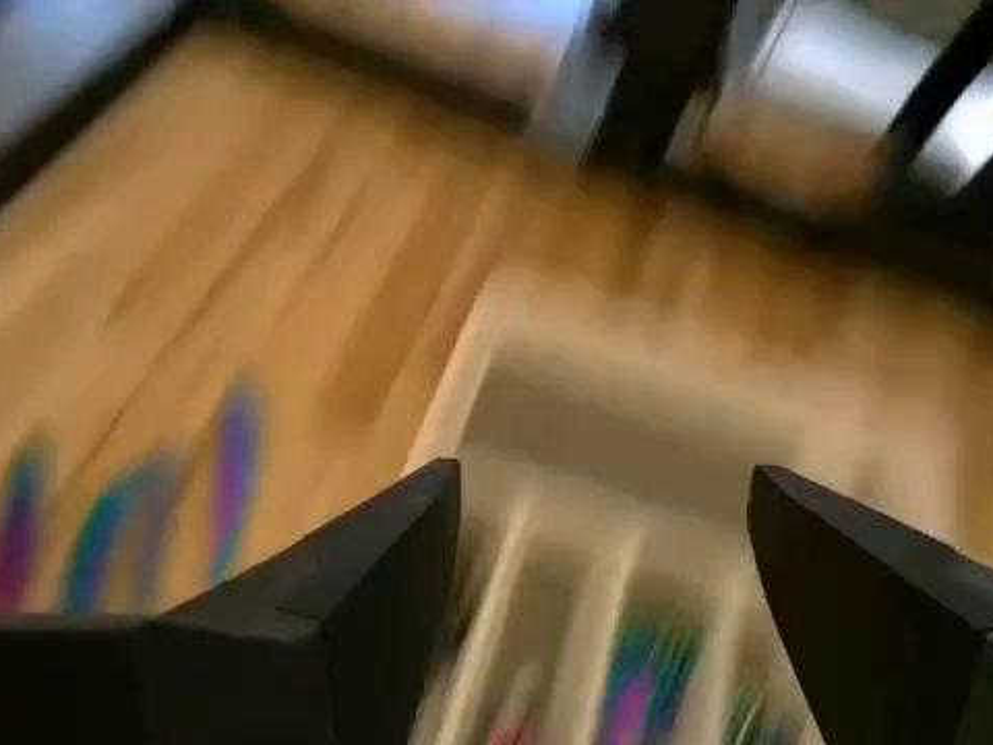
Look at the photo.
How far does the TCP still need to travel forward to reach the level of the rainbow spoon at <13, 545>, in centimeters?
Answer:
The rainbow spoon at <13, 545> is 18.4 centimeters ahead.
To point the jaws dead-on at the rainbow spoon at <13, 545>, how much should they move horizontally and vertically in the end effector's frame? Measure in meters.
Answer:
Move 0.276 meters to the left and 0.135 meters down.
